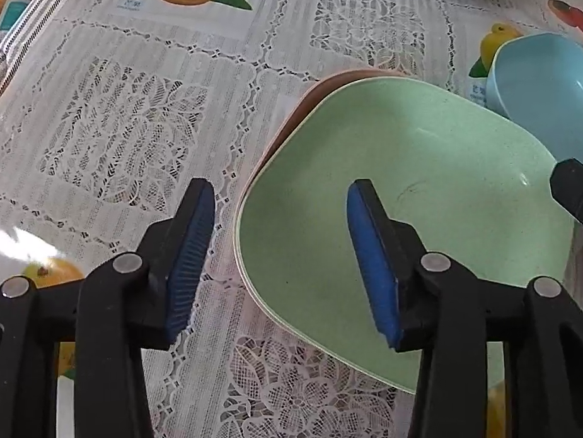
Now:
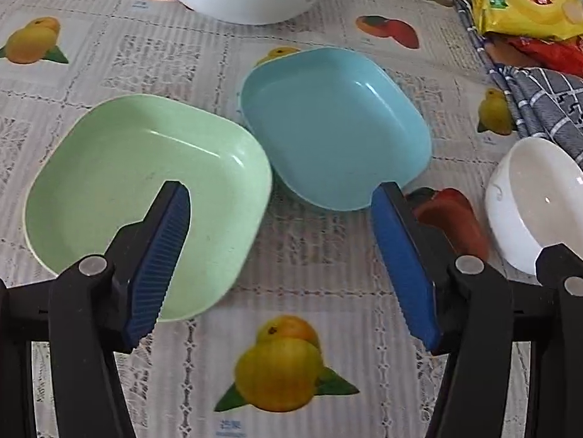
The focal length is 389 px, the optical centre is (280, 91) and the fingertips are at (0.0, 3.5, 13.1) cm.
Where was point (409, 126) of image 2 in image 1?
out of view
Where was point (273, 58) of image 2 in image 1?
[505, 37]
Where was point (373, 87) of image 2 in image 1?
out of view
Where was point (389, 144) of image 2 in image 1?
out of view
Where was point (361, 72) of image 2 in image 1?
[582, 69]
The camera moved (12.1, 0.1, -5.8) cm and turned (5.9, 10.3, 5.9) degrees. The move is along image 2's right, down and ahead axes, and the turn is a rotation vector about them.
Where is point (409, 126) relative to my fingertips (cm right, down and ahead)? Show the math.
Match in image 1: out of view, so can't triangulate
Depth by eye ≈ 31.7 cm
Right of the camera ≈ 11.0 cm
Down from the camera ≈ 2.9 cm
From the fingertips = (right, down, depth) - fingertips = (11.0, 2.9, 31.7) - (0.0, 3.5, 13.1) = (11.0, -0.6, 18.6) cm
Between the fingers? no
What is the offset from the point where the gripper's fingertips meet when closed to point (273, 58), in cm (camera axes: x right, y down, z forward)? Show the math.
Match in image 1: (505, 37)
Lens distortion: too large to triangulate
Depth by eye ≈ 35.4 cm
Right of the camera = (x - centre x) * depth / focal length = (273 - 280) * 35.4 / 389 = -0.6 cm
Down from the camera = (y - centre y) * depth / focal length = (58 - 91) * 35.4 / 389 = -3.0 cm
From the fingertips = (right, down, depth) - fingertips = (-0.6, -3.0, 35.4) - (0.0, 3.5, 13.1) = (-0.6, -6.5, 22.3) cm
Between the fingers? no
